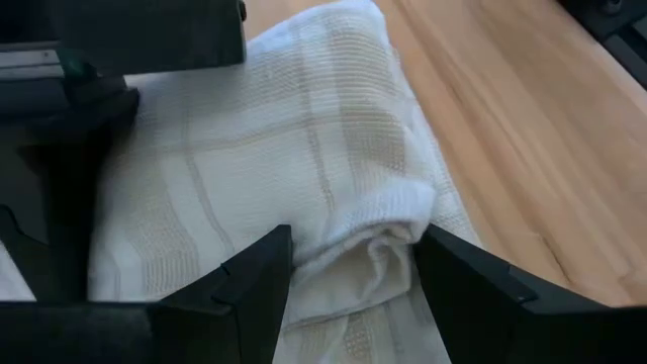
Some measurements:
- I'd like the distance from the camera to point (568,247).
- about 12.0 cm
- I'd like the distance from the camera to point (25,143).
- about 8.7 cm
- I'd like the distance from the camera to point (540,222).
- about 12.3 cm
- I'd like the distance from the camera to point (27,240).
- about 10.3 cm
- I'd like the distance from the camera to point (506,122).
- about 13.4 cm
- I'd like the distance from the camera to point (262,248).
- about 8.6 cm
